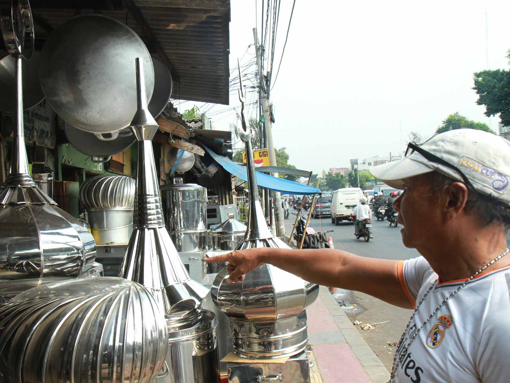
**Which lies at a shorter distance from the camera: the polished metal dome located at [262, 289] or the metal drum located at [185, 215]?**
The polished metal dome.

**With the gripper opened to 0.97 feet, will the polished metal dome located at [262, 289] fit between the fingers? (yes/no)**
No.

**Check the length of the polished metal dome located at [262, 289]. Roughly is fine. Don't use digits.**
Four feet.

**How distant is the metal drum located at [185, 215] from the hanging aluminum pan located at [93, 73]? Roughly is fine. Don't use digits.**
Seven feet.

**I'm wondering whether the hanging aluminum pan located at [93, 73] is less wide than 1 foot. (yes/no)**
No.

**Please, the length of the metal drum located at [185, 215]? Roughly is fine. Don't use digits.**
Two feet.

